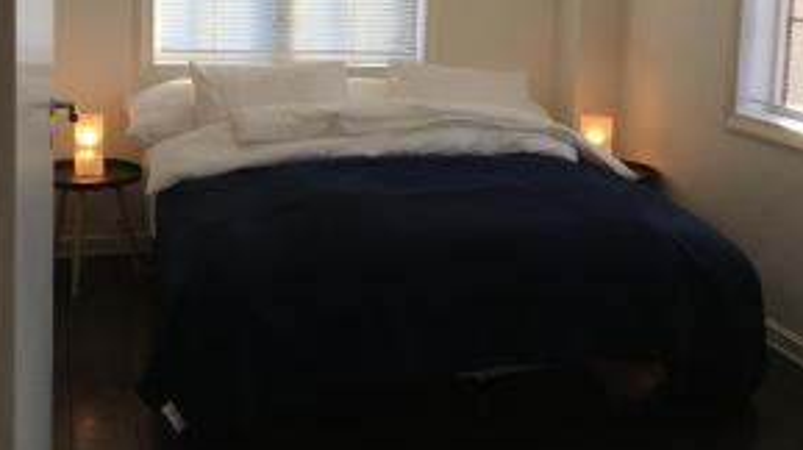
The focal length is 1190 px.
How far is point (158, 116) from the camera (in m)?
4.492
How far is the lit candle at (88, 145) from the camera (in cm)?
447.3
